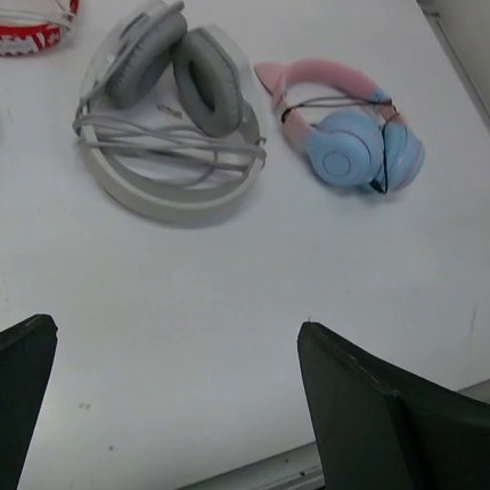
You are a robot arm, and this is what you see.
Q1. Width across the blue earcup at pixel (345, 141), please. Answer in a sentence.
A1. That'd be about 8.3cm.

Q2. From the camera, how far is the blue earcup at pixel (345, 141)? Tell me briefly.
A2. Close to 49.2cm.

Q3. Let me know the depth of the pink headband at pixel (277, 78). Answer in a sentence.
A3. The depth is 59.7cm.

